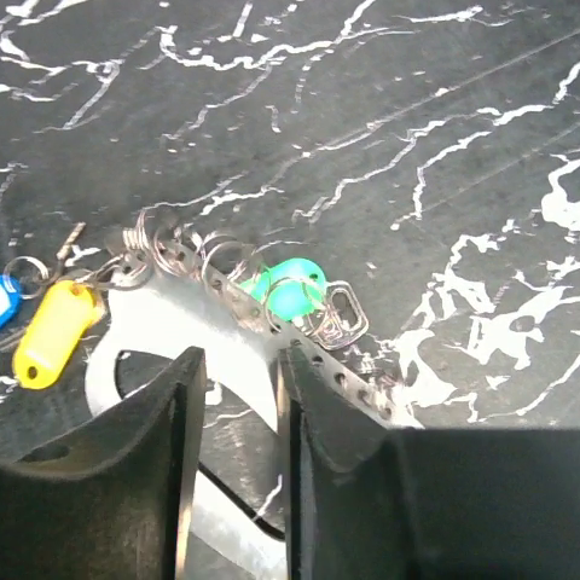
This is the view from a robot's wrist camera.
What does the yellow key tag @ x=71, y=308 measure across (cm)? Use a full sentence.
To fit around the yellow key tag @ x=71, y=308, the fingers should spread 2.2 cm.
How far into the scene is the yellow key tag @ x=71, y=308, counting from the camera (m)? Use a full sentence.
The range from the camera to the yellow key tag @ x=71, y=308 is 0.219 m.
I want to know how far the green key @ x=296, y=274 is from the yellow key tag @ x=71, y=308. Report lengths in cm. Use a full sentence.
In the real scene, the green key @ x=296, y=274 and the yellow key tag @ x=71, y=308 are separated by 9.5 cm, point to point.
